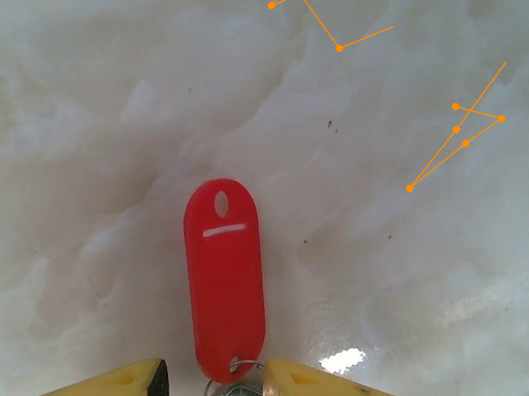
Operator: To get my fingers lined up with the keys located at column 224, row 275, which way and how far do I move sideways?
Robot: Right by 0.1 inches.
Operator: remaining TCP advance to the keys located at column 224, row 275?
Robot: ~0.4 inches.
